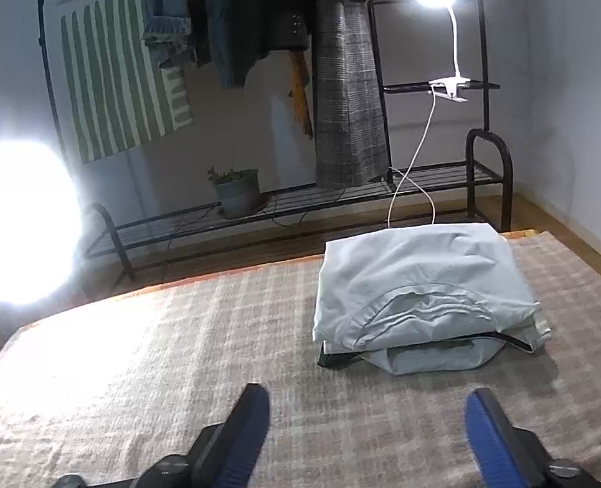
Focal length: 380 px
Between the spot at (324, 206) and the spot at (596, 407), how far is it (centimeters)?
around 92.6 centimeters
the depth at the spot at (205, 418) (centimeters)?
around 37.5 centimeters
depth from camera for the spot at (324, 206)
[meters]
around 1.127 meters
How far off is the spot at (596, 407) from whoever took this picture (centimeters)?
around 26.7 centimeters
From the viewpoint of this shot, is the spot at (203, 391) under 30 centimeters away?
nope
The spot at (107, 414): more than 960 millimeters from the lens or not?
nope
